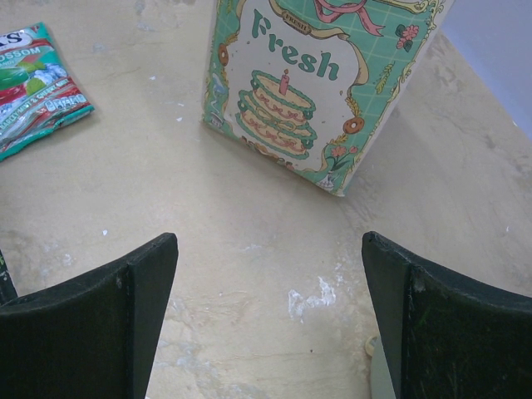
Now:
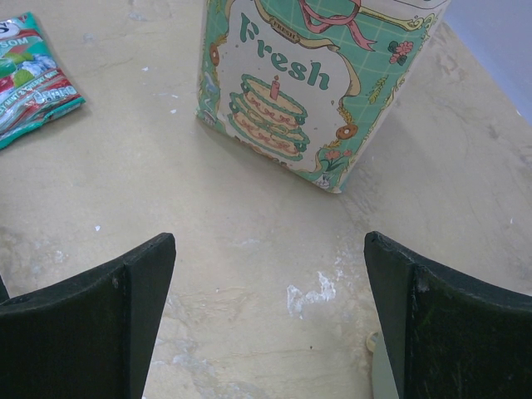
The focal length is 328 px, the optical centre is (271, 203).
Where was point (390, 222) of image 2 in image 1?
[389, 229]
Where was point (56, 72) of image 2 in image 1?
[66, 81]
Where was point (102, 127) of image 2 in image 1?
[110, 134]
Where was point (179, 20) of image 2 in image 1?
[186, 30]
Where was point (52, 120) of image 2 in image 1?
[62, 126]
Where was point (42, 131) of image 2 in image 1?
[53, 138]
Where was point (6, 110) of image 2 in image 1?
[18, 117]
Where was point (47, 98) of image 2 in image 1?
[58, 106]
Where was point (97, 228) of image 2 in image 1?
[104, 232]
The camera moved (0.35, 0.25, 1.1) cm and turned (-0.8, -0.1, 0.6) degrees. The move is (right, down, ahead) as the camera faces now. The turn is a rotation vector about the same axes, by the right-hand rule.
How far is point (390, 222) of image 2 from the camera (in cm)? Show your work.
Same point in image 1: (389, 229)
Lens distortion: small
Corrected for the turn = (389, 229) rotated by (0.8, 0.1, -0.6) degrees = (390, 223)
Parallax in y = 223 - 222 = 1 px, too small to triangulate
Depth ≈ 40.9 cm
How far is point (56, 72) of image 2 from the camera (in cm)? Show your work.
Same point in image 1: (66, 81)
Lens distortion: small
Corrected for the turn = (66, 81) rotated by (0.8, 0.1, -0.6) degrees = (64, 78)
Parallax in x = 64 - 56 = 8 px, too small to triangulate
Depth ≈ 37.0 cm
